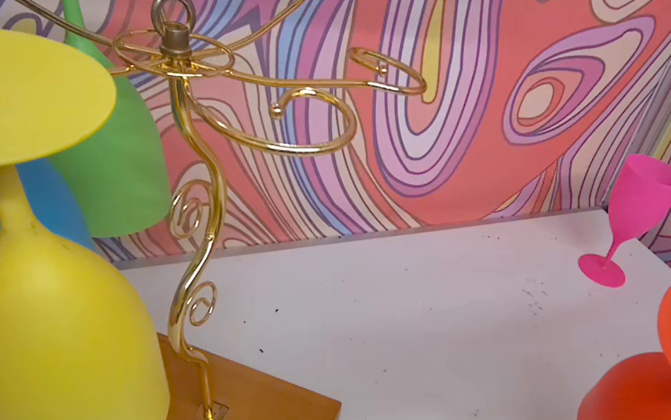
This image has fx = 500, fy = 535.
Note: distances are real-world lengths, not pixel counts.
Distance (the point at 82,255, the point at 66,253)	0.8 cm
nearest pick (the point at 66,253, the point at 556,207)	the point at 66,253
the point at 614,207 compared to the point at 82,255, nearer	the point at 82,255
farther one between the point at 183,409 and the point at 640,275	the point at 640,275
